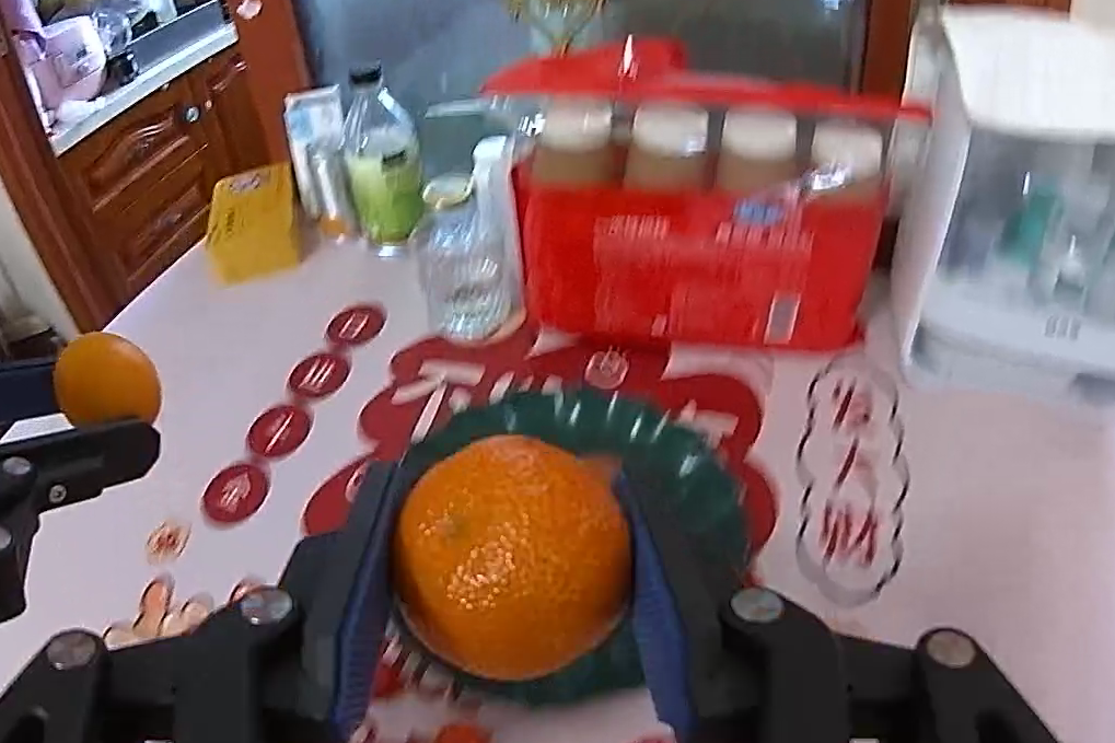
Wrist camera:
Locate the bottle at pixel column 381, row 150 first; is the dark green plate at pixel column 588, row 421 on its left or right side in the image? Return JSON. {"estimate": "right"}
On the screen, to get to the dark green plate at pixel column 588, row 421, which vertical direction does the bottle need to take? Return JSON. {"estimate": "down"}
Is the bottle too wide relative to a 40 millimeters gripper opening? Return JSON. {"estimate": true}
